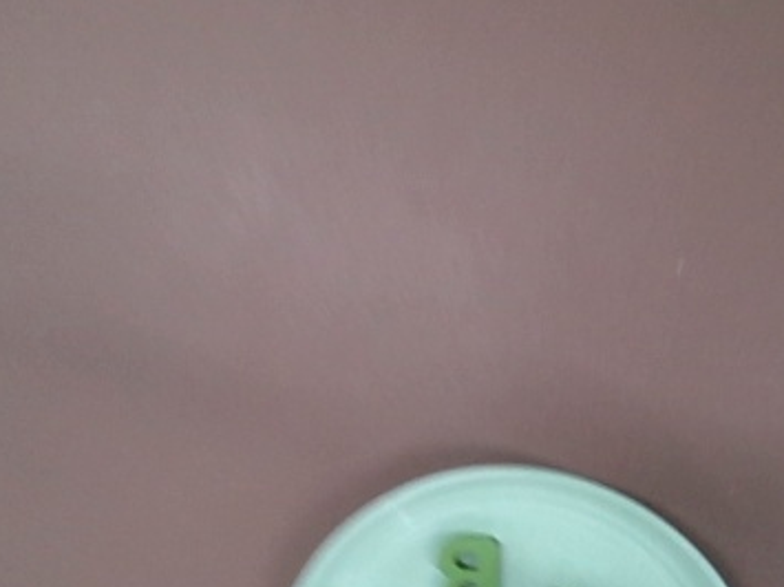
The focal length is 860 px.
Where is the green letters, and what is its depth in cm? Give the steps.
Location: (473, 572)
Edge pixels: (440, 570), (499, 574)
Apparent size = √((499 - 440)² + (574 - 570)²) = 59 px
Real size ≈ 2.5 cm
Distance = focal length × real size / apparent size = 860 × 2.5 / 59 = 36.4 cm
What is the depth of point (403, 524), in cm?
36.6
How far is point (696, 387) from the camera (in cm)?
35.5
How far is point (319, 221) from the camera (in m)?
0.38
